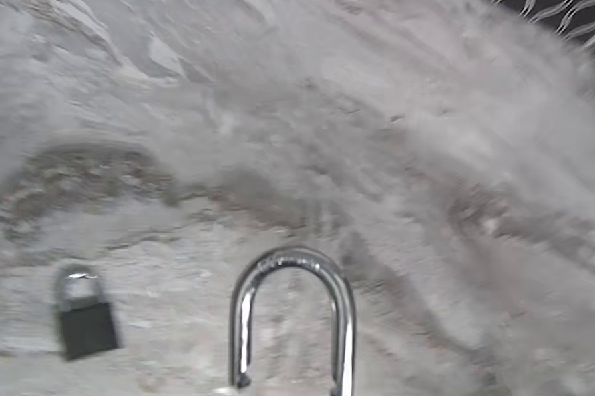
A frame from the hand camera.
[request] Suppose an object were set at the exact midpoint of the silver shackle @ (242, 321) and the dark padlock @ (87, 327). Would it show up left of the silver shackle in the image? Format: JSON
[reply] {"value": "yes"}
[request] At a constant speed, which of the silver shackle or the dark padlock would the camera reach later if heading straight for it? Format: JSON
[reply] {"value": "the dark padlock"}
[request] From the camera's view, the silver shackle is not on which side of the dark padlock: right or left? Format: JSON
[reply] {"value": "left"}
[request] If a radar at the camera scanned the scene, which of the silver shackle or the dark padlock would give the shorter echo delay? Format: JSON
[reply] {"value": "the silver shackle"}
